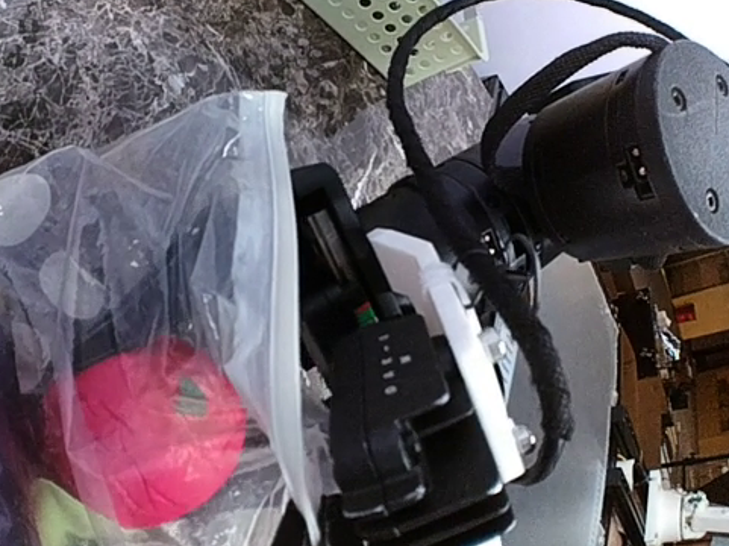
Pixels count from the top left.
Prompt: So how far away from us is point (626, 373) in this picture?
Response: 214.1 centimeters

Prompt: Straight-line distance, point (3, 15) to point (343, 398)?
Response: 21.5 centimeters

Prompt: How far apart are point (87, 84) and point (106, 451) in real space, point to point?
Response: 15.8 centimeters

